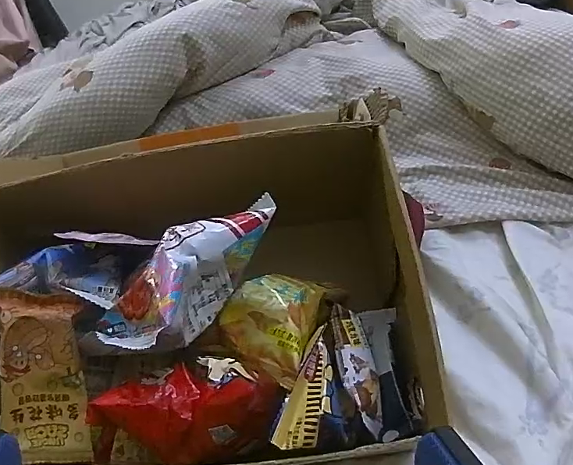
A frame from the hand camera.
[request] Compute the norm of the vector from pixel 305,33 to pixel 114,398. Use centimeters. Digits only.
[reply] 58.7
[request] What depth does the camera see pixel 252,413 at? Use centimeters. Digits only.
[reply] 21.6
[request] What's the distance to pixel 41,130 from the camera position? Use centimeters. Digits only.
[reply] 47.3
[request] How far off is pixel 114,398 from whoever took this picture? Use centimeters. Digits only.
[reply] 21.4
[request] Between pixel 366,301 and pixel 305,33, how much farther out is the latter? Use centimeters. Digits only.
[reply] 32.8
